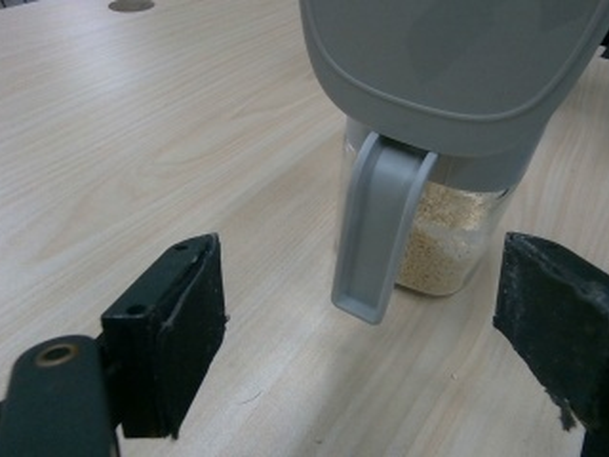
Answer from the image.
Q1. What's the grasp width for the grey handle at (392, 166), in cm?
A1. Somewhere near 2.2 centimeters.

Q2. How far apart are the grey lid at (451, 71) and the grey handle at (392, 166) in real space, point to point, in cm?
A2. 3.3 centimeters or so.

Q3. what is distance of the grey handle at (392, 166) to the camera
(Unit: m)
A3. The camera is 0.129 meters from the grey handle at (392, 166).

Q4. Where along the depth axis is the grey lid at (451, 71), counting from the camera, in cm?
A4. It's about 10.7 centimeters away.

